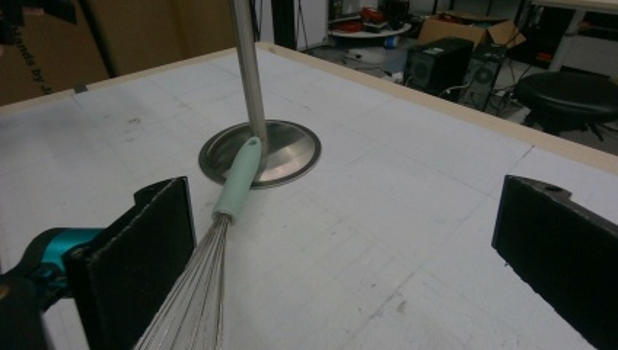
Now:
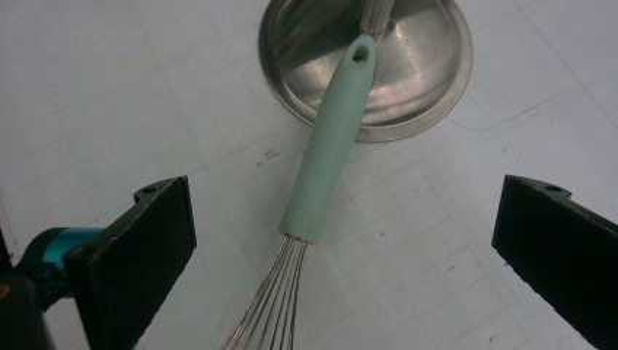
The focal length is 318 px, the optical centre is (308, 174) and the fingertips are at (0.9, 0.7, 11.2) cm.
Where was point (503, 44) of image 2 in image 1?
[337, 139]
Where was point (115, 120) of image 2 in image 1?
[104, 208]
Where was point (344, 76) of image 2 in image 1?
[245, 150]
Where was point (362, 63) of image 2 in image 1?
[253, 145]
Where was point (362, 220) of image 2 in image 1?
[271, 222]
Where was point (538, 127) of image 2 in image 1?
[366, 164]
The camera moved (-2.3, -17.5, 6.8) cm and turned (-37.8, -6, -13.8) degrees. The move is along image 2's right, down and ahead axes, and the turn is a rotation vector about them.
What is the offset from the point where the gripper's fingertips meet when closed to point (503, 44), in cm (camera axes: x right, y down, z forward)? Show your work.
Match in image 1: (337, 139)
Lens distortion: small
With the camera's turn undone = (337, 139) rotated by (37.8, 6, 13.8) degrees = (433, -117)
Parallax in y = -117 - 44 = -161 px
Pixels from centre = -117 - 174 = -291 px
Depth = (focal length * move down - pixels from centre * move ahead) / parallax = (318 * (-17.5) - (-291) * 6.8) / (-161) = (-5565 - (-1978.8)) / (-161) = -3586.2 / (-161) = 22.3 cm
Right of the camera ~ 13.9 cm
Down from the camera ~ -9.2 cm
From the fingertips = (right, down, depth) - fingertips = (13.9, -9.2, 22.3) - (0.9, 0.7, 11.2) = (13.0, -9.9, 11.1) cm
Would the fingertips close on that exact spot? no
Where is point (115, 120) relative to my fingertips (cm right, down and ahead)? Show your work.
Match in image 1: (104, 208)
Lens distortion: small
With the camera's turn undone = (104, 208) rotated by (37.8, 6, 13.8) degrees = (136, -74)
Parallax in y = -74 - 120 = -194 px
Pixels from centre = -74 - 174 = -248 px
Depth = (focal length * move down - pixels from centre * move ahead) / parallax = (318 * (-17.5) - (-248) * 6.8) / (-194) = (-5565 - (-1686.4)) / (-194) = -3878.6 / (-194) = 20.0 cm
Right of the camera = (x - centre x) * depth / focal length = (115 - 308) * 20.0 / 318 = -12.1 cm
Down from the camera = (y - centre y) * depth / focal length = (120 - 174) * 20.0 / 318 = -3.4 cm
From the fingertips = (right, down, depth) - fingertips = (-12.1, -3.4, 20.0) - (0.9, 0.7, 11.2) = (-13.0, -4.1, 8.8) cm
Would the fingertips close on that exact spot? no
